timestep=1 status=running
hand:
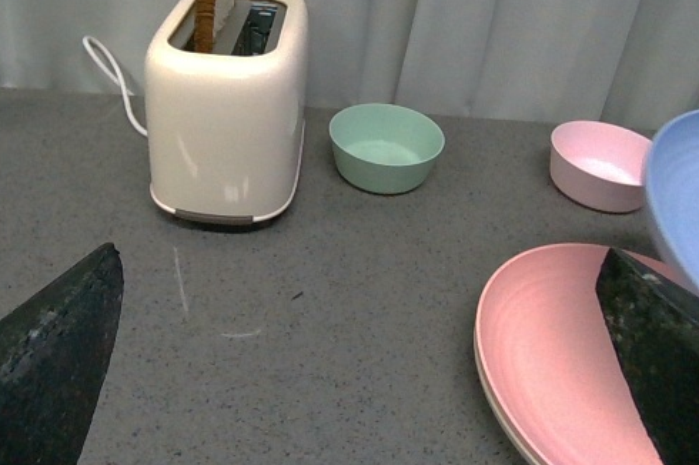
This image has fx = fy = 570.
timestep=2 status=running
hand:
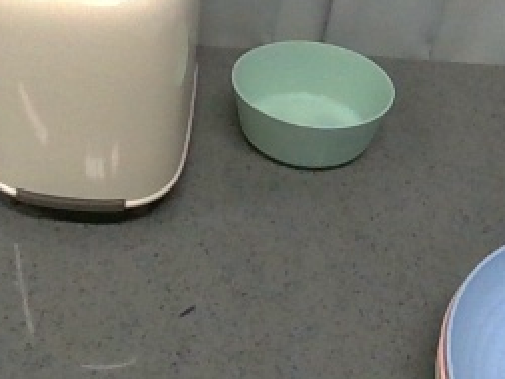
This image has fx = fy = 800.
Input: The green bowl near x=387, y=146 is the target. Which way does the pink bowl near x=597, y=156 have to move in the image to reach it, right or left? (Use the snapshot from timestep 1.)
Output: left
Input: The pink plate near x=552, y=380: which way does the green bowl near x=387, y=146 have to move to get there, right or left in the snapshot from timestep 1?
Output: right
